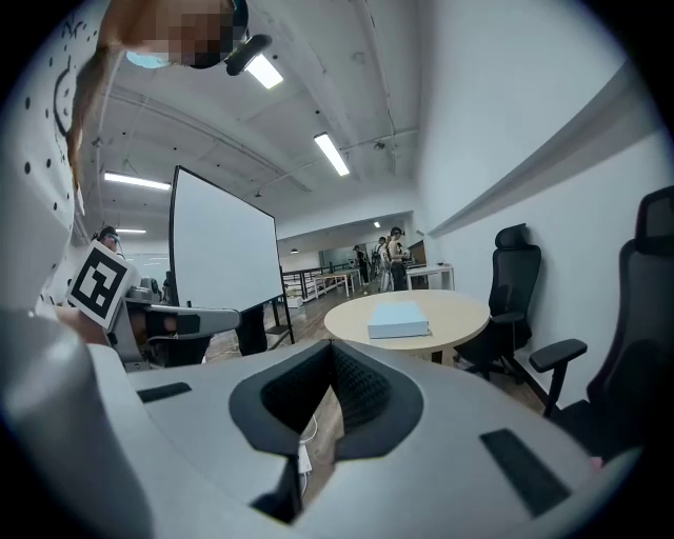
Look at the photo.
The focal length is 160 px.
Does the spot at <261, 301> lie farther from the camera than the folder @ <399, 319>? yes
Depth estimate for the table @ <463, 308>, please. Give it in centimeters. 68.6 cm
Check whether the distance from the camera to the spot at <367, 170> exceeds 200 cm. yes
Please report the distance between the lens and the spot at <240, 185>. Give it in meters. 3.860 m
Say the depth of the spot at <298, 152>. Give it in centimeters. 283.4 cm
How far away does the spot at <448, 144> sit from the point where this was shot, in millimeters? 1259 mm
